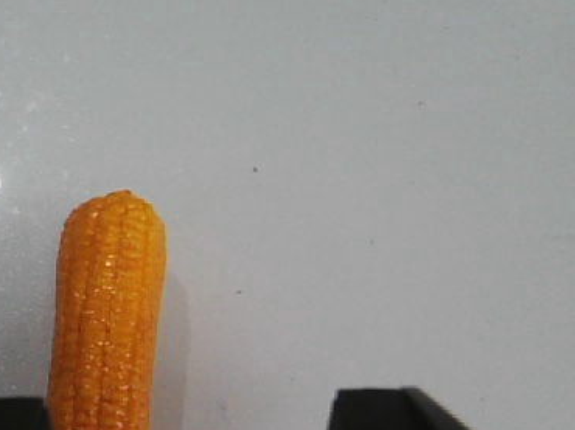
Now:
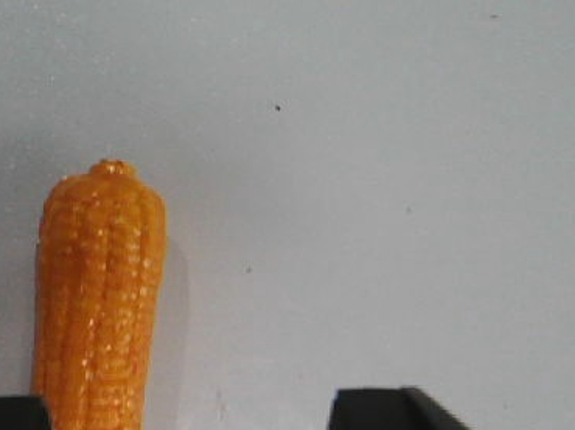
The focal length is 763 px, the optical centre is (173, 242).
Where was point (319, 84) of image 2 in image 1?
[286, 153]
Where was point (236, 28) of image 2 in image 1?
[217, 117]
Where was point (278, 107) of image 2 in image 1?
[256, 170]
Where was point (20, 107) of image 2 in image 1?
[45, 176]
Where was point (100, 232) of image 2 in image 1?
[111, 228]
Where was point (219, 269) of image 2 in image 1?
[214, 293]
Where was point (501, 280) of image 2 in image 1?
[460, 295]
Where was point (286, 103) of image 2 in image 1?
[262, 167]
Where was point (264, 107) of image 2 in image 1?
[243, 170]
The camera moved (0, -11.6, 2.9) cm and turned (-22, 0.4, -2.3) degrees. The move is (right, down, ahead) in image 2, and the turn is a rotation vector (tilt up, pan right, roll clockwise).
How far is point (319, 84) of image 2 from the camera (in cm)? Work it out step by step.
In image 1: (286, 153)
Lens distortion: small
Without the rotation = (286, 153) rotated by (22, -0.4, 2.3) degrees = (305, -169)
Parallax in y = -169 - 84 = -253 px
Pixels from centre = -169 - 242 = -411 px
Depth = (focal length * move down - pixels from centre * move ahead) / parallax = (763 * (-11.6) - (-411) * 2.9) / (-253) = (-8850.8 - (-1191.9)) / (-253) = -7658.9 / (-253) = 30.3 cm
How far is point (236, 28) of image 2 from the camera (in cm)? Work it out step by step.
In image 1: (217, 117)
Lens distortion: small
Without the rotation = (217, 117) rotated by (22, -0.4, 2.3) degrees = (230, -220)
Parallax in y = -220 - 28 = -248 px
Pixels from centre = -220 - 242 = -462 px
Depth = (focal length * move down - pixels from centre * move ahead) / parallax = (763 * (-11.6) - (-462) * 2.9) / (-248) = (-8850.8 - (-1339.8)) / (-248) = -7511 / (-248) = 30.3 cm
